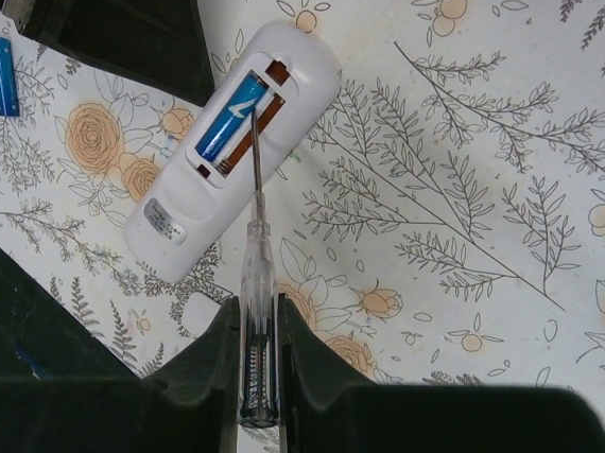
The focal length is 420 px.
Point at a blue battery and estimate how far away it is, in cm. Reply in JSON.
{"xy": [252, 89], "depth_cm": 18.3}
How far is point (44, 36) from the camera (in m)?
0.13
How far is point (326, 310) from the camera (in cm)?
22.1
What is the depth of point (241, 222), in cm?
22.3
